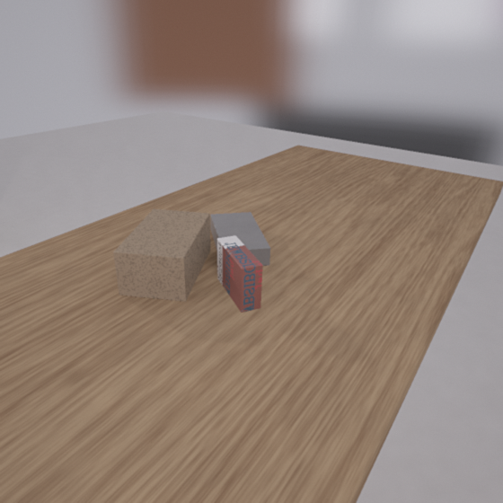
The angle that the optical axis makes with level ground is 27°.
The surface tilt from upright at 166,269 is 0°.
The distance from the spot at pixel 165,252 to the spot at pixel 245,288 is 9.9 centimetres.
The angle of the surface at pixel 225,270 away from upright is 0°.
